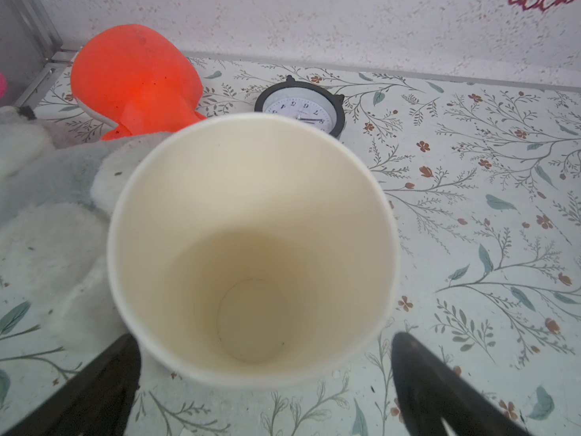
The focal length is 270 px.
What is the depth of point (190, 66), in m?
0.305
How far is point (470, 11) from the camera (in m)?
0.378
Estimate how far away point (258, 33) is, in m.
0.418
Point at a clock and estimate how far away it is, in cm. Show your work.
Position in the image: (300, 100)
Edges: (264, 90), (344, 116)
Apparent size = √((344 − 264)² + (116 − 90)²) = 84 px
Actual size ≈ 9.6 cm
Depth = focal length × actual size / apparent size = 270 × 9.6 / 84 = 30.9 cm
